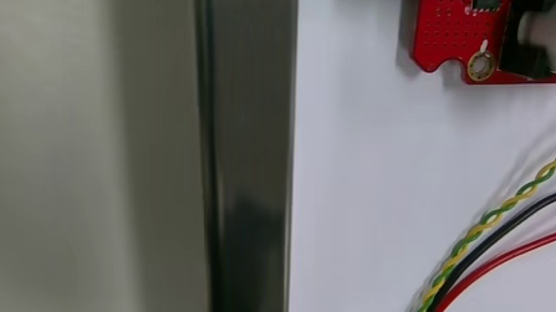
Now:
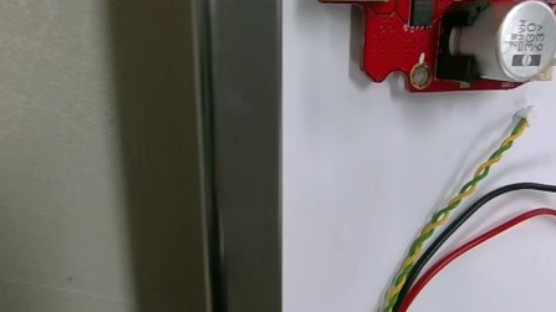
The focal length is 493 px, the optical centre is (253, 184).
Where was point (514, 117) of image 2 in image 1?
out of view
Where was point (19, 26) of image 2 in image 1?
out of view
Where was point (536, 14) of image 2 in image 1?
out of view
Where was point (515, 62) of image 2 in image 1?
out of view
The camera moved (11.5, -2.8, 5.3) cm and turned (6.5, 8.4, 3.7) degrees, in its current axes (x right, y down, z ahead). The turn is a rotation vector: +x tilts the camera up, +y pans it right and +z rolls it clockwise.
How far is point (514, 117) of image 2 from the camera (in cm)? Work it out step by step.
Same point in image 1: out of view, so can't triangulate
Depth ≈ 14.0 cm
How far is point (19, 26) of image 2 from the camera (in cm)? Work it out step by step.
Same point in image 1: out of view, so can't triangulate
Depth ≈ 7.8 cm
